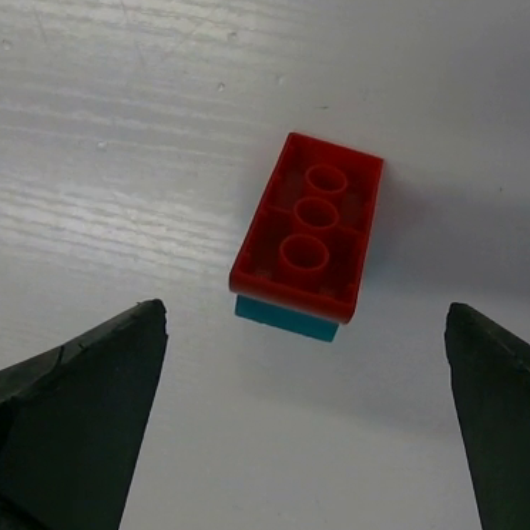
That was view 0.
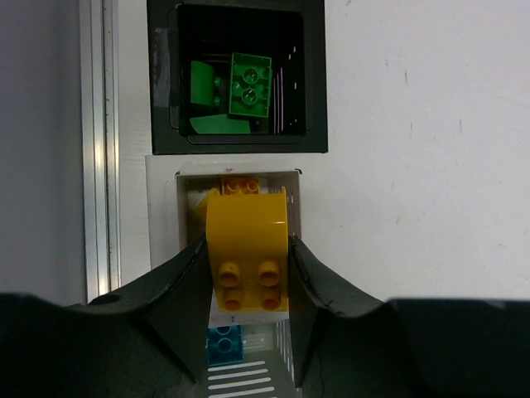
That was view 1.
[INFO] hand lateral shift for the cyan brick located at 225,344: left: 29 mm
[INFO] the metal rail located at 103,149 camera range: 319 mm
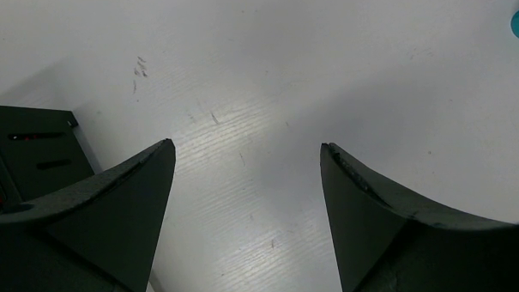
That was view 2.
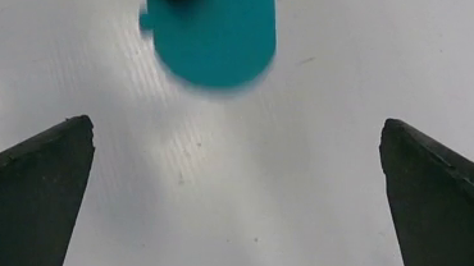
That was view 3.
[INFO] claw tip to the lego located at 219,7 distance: 39 mm
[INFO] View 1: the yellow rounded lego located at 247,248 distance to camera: 133 mm
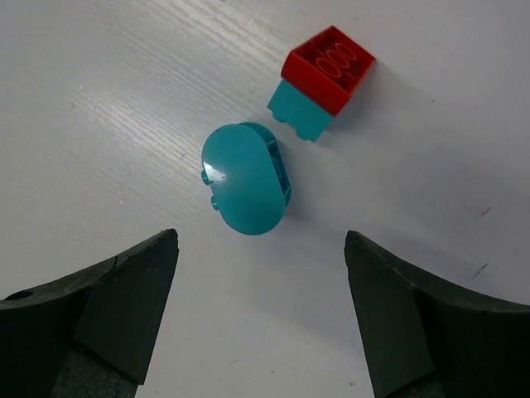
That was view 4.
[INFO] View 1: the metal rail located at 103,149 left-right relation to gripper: left
